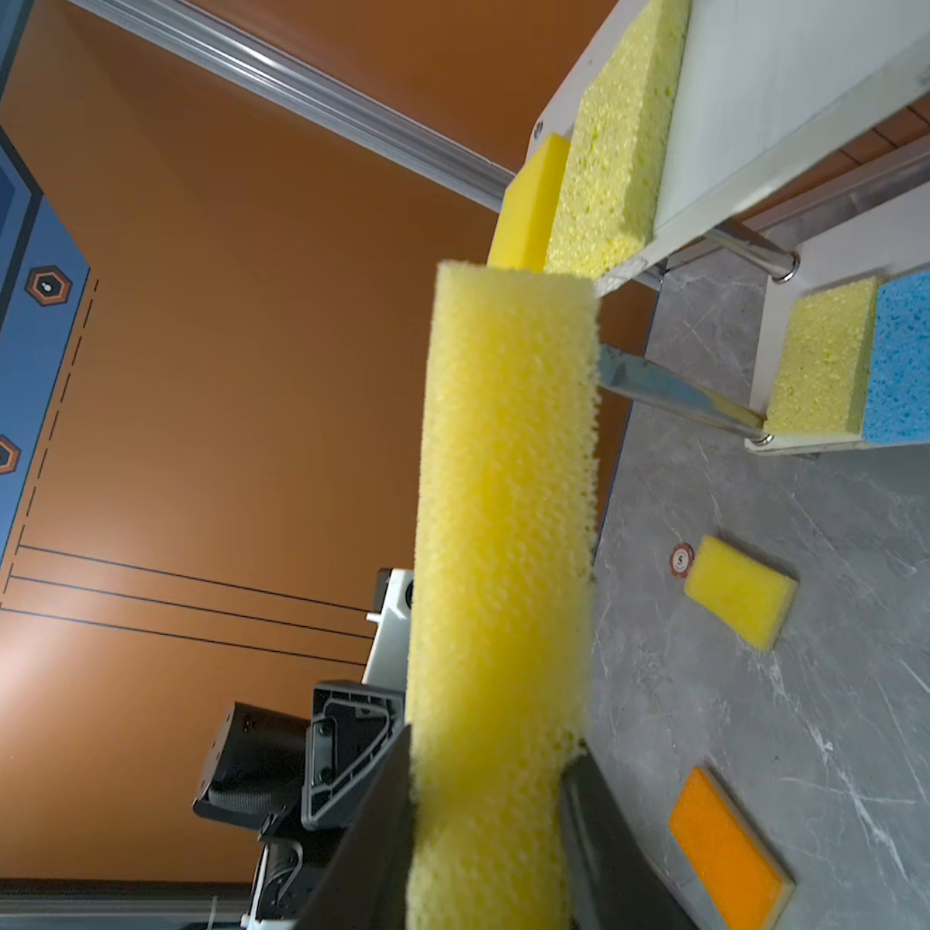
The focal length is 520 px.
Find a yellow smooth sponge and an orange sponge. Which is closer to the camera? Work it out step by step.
Yellow smooth sponge: at (503, 559), depth ~ 7.7 cm
Orange sponge: at (746, 883), depth ~ 44.8 cm
Comparison: 7.7 < 44.8
Closer to the camera: yellow smooth sponge
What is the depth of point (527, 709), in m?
0.07
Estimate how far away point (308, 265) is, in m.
0.72
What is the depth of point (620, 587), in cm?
73.9
